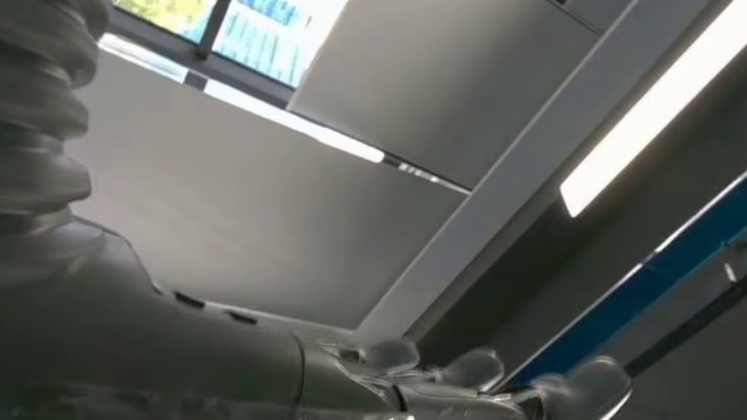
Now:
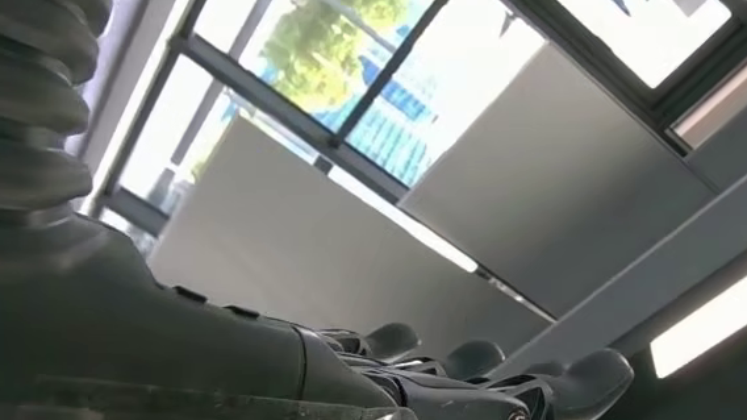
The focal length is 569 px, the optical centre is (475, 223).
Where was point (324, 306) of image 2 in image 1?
[234, 228]
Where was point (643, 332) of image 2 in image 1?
[554, 184]
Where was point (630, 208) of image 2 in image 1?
[521, 67]
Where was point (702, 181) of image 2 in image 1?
[584, 24]
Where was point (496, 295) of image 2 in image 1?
[410, 180]
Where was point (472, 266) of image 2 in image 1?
[379, 156]
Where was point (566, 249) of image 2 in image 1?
[467, 120]
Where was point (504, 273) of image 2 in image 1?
[412, 156]
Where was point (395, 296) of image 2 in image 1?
[308, 203]
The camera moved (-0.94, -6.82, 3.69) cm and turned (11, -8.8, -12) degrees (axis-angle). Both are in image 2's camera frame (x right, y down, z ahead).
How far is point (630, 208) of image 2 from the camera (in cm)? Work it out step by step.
Same point in image 1: (521, 67)
Lens distortion: small
Corrected for the turn = (521, 67) rotated by (-11, 8.8, 12) degrees = (628, 199)
Parallax in y = 199 - 208 = -9 px, too small to triangulate
Estimated depth ≈ 355.1 cm
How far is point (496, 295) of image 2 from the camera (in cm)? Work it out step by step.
Same point in image 1: (410, 180)
Lens distortion: small
Corrected for the turn = (410, 180) rotated by (-11, 8.8, 12) degrees = (496, 286)
Parallax in y = 286 - 295 = -9 px, too small to triangulate
Estimated depth ≈ 393.1 cm
